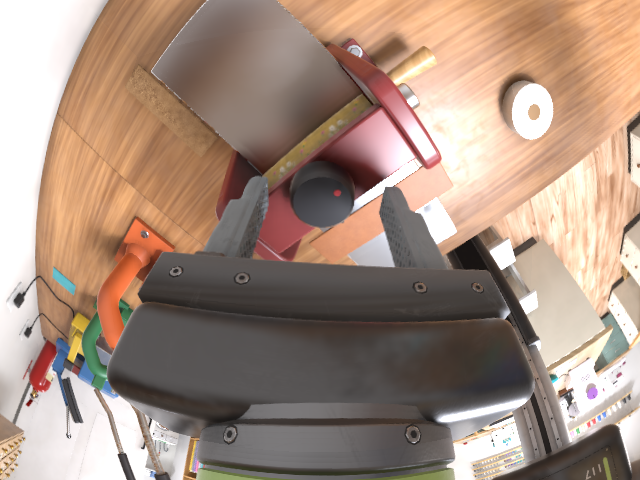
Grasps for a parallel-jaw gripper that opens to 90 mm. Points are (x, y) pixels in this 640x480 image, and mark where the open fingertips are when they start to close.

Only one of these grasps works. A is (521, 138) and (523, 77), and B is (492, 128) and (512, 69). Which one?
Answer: A

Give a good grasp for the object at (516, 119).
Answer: [[516, 136], [532, 78]]

